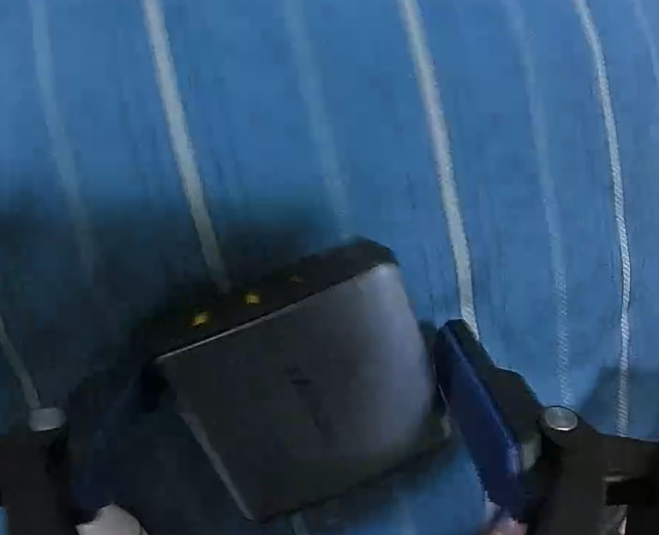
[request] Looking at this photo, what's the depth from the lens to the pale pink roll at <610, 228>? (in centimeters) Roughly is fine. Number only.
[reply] pale pink roll not found
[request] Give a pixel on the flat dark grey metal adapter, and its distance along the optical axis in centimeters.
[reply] <297, 382>, 9 centimeters
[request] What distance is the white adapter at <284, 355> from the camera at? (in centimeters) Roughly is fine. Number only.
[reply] no white adapter in view
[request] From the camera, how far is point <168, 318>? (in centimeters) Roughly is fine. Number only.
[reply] 11
